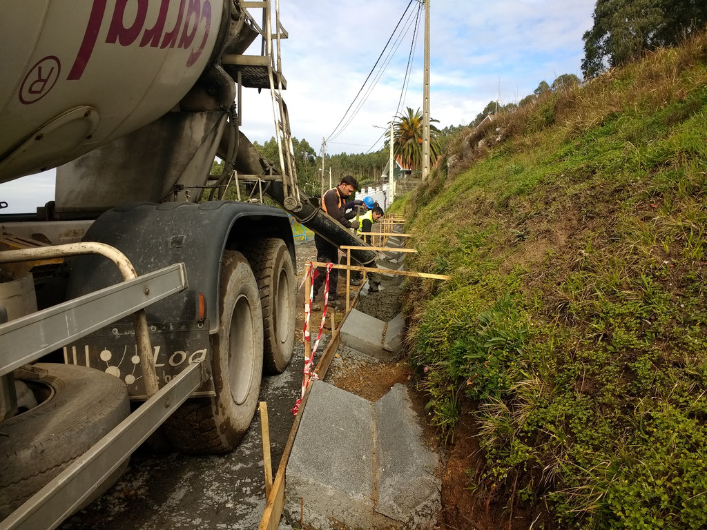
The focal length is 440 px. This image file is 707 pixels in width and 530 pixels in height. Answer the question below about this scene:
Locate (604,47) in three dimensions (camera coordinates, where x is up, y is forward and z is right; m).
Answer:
(9.18, 18.50, 10.61)

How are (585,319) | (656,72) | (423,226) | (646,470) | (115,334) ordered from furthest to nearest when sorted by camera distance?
(423,226)
(656,72)
(585,319)
(115,334)
(646,470)

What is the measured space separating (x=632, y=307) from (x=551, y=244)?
1428 mm

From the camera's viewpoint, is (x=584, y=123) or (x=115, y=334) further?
(x=584, y=123)

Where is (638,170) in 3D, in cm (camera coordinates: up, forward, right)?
(87, 404, 263)

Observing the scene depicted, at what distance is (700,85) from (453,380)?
4606mm

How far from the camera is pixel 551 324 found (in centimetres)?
296

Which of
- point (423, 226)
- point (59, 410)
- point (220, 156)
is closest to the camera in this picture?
point (59, 410)

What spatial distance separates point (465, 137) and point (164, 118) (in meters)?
11.4

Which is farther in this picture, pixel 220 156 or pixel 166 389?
pixel 220 156

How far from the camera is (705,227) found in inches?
116

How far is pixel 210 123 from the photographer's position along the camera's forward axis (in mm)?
3625

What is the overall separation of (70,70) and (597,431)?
2931 millimetres

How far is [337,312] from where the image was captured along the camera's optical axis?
6.92 meters

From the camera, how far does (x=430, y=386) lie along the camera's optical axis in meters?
3.38

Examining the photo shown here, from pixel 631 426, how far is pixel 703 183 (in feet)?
7.29

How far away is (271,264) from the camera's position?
3.96 meters

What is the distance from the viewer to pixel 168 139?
3.36 meters

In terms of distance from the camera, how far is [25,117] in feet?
5.87

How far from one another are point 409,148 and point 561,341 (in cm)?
4618

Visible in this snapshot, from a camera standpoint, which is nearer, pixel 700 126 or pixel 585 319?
pixel 585 319

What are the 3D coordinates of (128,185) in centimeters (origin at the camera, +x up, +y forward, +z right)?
(58, 320, -164)

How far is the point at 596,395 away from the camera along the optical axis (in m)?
2.36
